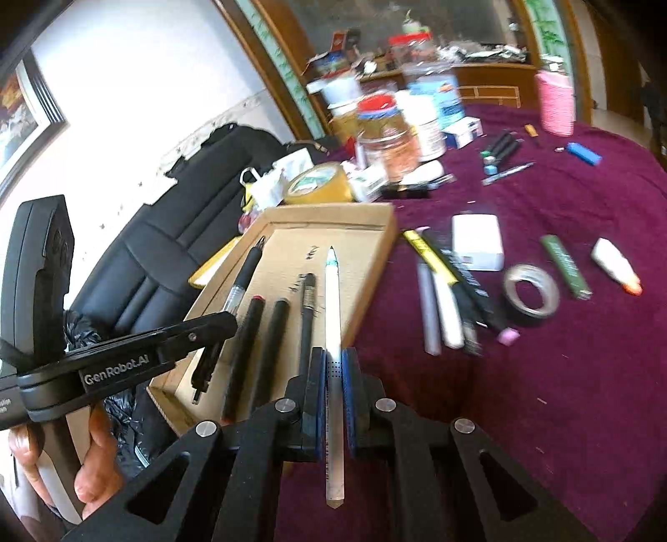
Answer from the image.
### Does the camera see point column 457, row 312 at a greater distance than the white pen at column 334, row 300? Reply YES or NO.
YES

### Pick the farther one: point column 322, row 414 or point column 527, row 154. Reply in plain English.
The farther one is point column 527, row 154.

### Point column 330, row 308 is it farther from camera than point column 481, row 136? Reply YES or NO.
NO

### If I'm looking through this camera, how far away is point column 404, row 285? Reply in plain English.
The depth is 0.251 m.

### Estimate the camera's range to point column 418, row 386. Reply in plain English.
The depth is 0.185 m.

